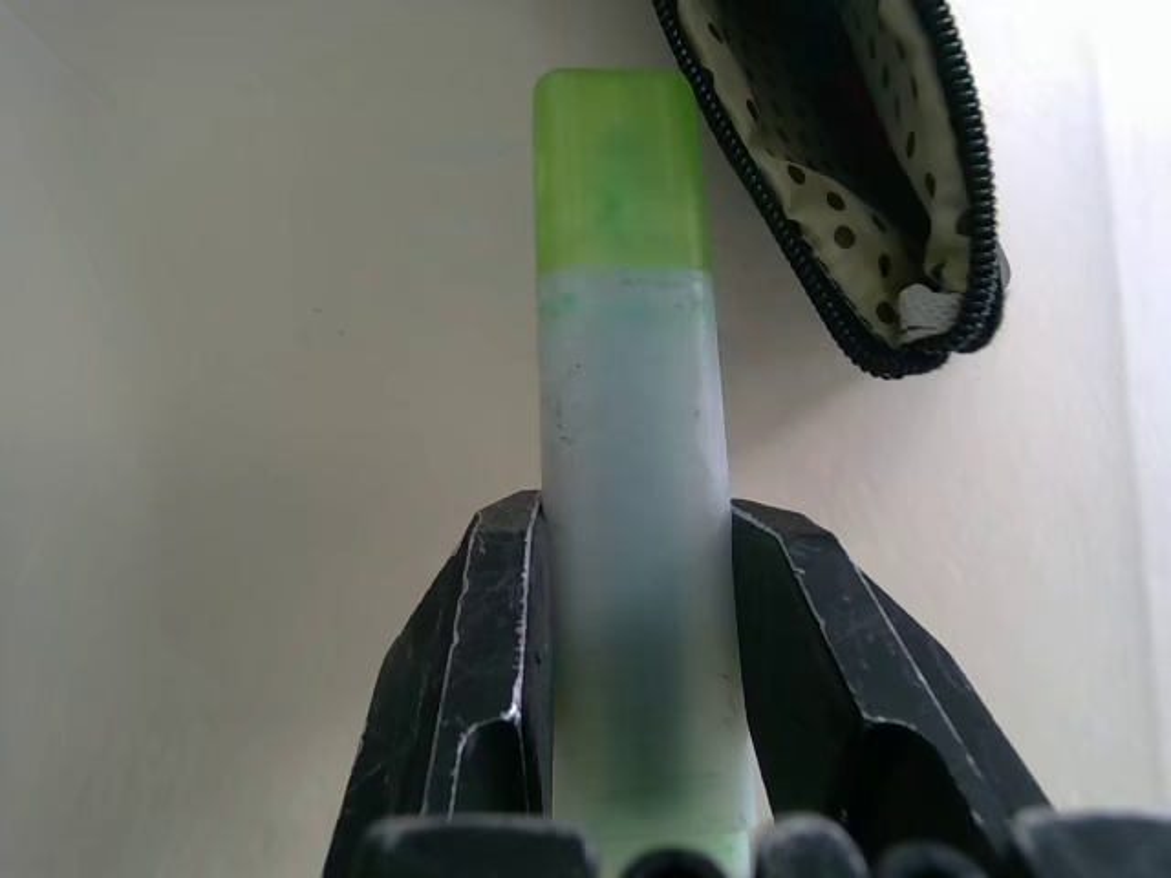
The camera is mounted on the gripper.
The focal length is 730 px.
estimated width of the light-green cap at pixel (621, 174) ... 2 cm
the light-green cap at pixel (621, 174) depth from viewpoint ... 9 cm
